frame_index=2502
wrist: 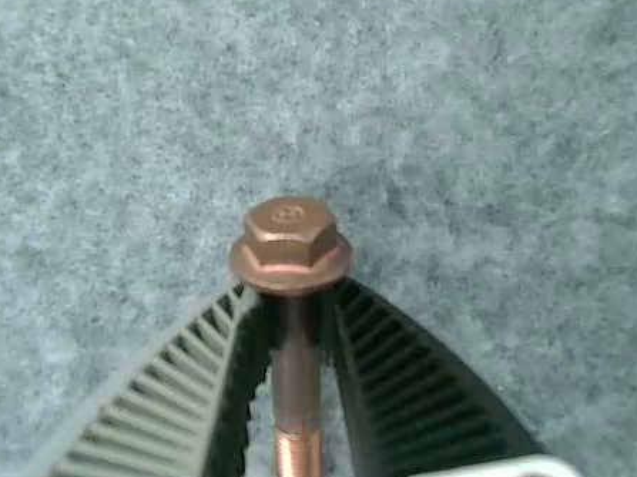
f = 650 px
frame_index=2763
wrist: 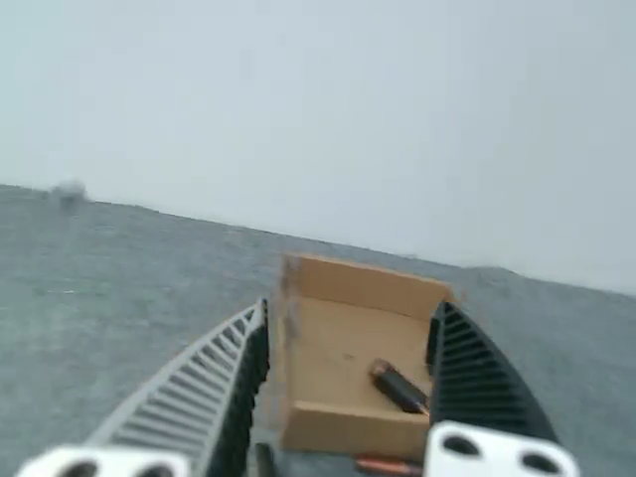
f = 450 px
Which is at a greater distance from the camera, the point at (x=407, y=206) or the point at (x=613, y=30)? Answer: the point at (x=407, y=206)
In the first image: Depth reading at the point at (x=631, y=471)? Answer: 157 millimetres
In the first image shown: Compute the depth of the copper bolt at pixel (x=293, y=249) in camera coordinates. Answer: 112 millimetres
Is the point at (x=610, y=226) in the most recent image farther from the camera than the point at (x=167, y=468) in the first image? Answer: yep
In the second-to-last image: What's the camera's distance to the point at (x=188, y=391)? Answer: 97 millimetres
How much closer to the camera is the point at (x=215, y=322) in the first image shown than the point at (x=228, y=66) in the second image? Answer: 305 millimetres
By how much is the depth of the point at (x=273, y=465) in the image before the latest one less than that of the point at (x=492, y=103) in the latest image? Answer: 313 millimetres
